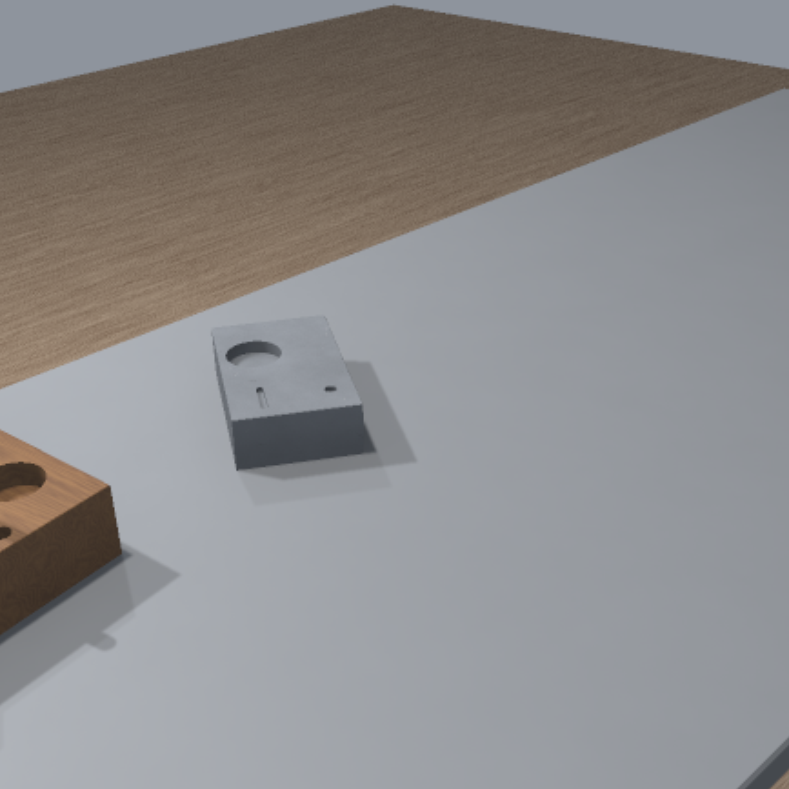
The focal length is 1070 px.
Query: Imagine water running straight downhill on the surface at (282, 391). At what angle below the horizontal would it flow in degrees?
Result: 0 degrees.
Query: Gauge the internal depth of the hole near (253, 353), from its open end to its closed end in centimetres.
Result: 1.0 centimetres.
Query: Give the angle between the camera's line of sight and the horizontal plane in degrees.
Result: 30 degrees.
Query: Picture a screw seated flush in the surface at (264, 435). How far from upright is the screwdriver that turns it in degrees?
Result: 90 degrees.
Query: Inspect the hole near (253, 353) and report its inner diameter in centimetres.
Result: 4.4 centimetres.
